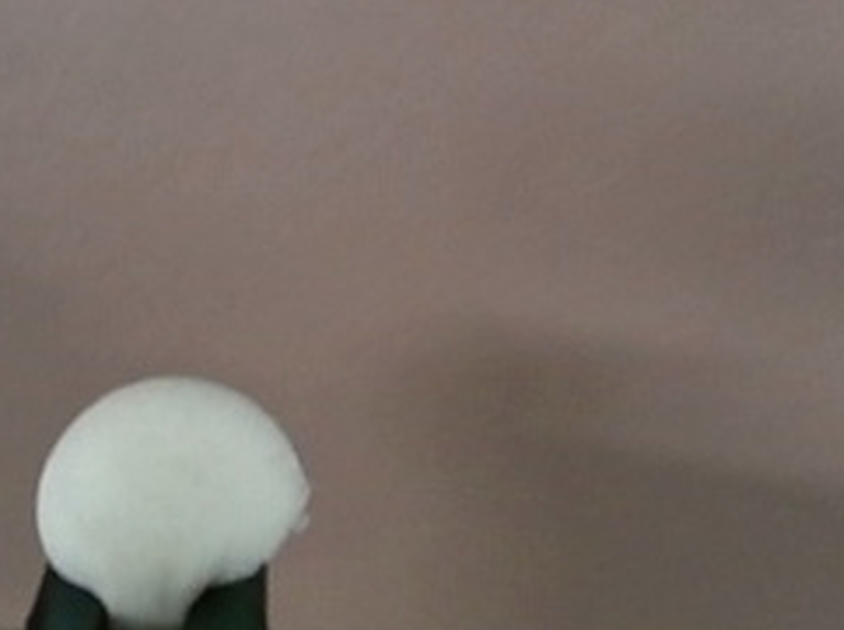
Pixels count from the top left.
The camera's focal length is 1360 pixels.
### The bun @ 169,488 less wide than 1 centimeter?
nope

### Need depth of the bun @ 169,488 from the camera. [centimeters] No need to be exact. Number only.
14

